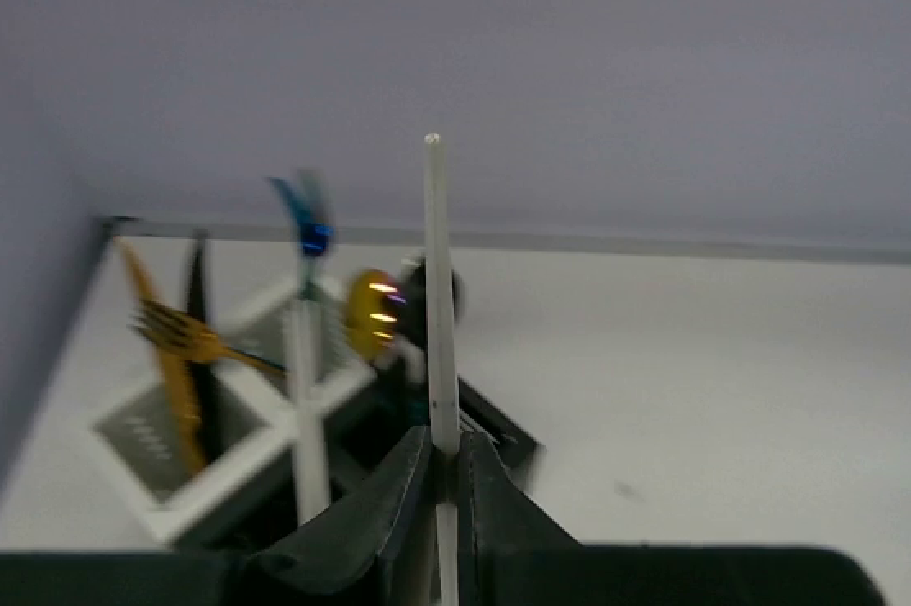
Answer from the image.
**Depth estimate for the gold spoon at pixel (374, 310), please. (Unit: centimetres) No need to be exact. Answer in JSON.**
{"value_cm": 36}

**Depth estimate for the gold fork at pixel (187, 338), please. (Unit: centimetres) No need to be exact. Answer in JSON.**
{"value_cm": 39}

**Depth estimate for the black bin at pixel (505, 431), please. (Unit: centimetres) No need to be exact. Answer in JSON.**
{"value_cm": 40}

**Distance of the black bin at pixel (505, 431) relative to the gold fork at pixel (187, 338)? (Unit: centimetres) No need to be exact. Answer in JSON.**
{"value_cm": 20}

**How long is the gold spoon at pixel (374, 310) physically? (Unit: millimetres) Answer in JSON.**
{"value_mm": 51}

